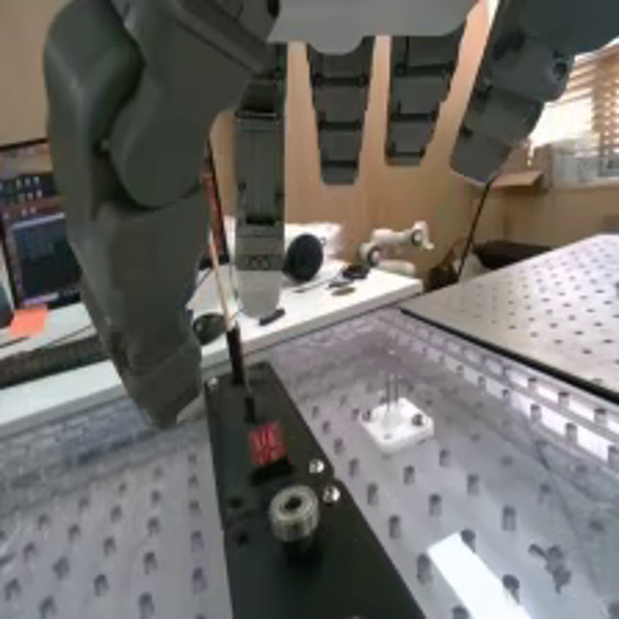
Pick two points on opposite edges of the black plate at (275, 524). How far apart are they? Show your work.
Real size ≈ 6.5 cm
Edges: (227, 554), (340, 485)
Size in pixels = √((340 − 227)² + (554 − 485)²) = 132 px
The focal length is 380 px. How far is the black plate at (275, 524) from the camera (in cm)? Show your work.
Distance = focal length × real size / size in pixels = 380 × 6.5 / 132 = 18.7 cm
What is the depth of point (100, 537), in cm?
22.2
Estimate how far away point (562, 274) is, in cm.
47.5
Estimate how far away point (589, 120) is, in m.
2.33
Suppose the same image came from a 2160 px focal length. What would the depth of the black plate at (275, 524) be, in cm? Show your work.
Distance = focal length × real size / size in pixels = 2160 × 6.5 / 132 = 106.4 cm
